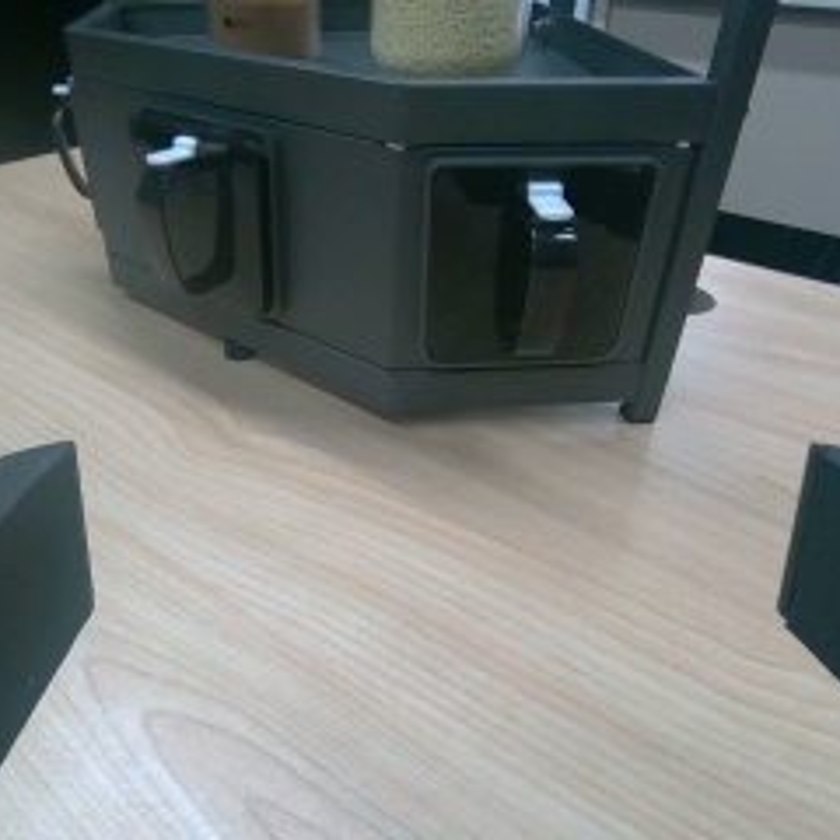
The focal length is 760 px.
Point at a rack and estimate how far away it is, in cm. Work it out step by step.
Position in the image: (344, 225)
Edge pixels: (421, 78), (421, 411)
Size in the image = 411 − 78 = 333 px
Physical size ≈ 14.8 cm
Depth = focal length × physical size ÷ size in the image = 760 × 14.8 ÷ 333 = 33.8 cm
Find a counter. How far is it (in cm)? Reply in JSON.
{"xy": [414, 614], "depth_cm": 27.1}
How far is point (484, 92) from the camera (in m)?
0.28
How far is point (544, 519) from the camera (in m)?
0.32
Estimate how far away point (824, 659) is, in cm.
9.2
